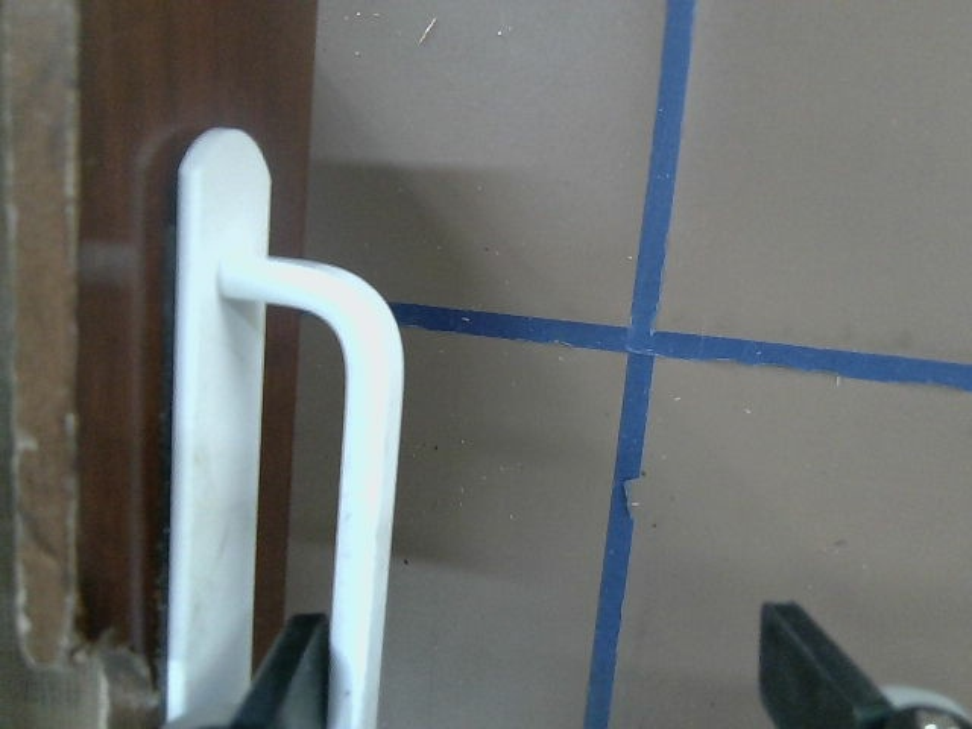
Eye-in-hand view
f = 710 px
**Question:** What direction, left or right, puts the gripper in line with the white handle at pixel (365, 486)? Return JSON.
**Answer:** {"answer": "left"}

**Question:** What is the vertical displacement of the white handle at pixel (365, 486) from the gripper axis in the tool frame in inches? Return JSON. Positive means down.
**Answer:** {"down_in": -1.5}

